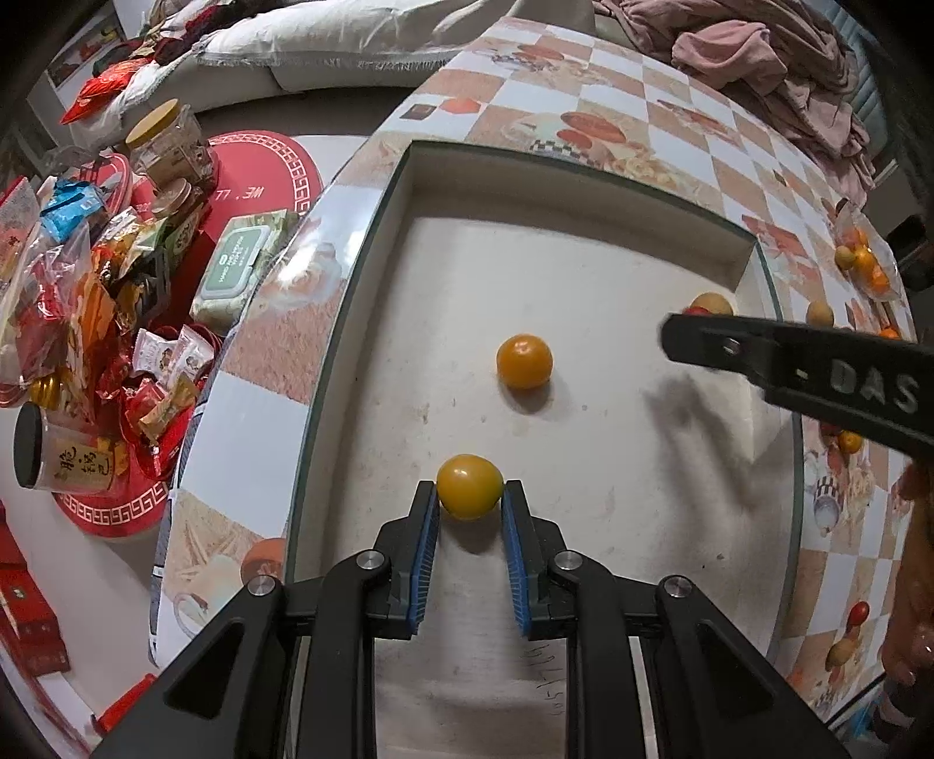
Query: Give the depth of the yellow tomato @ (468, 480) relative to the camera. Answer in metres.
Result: The depth is 0.111 m.
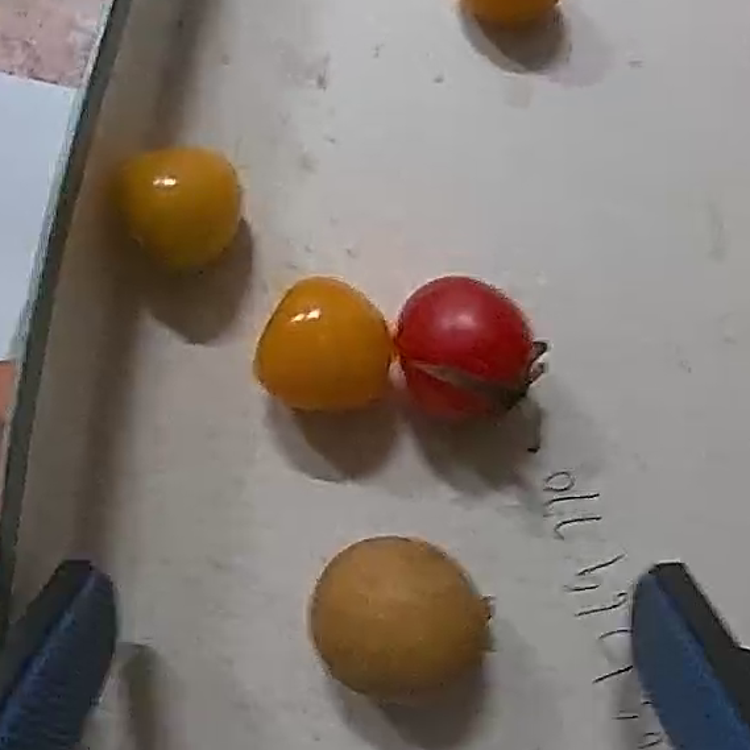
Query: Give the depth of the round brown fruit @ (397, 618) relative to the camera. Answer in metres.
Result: The depth is 0.111 m.
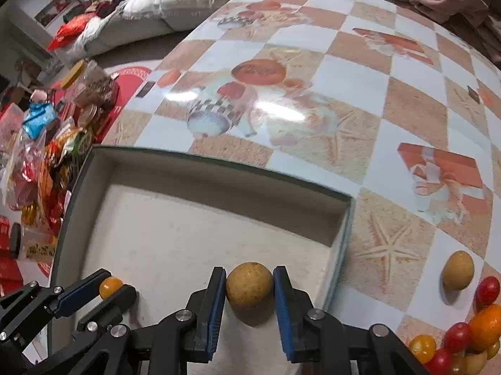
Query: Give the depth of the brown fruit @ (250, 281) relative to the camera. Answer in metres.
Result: The depth is 0.108 m.
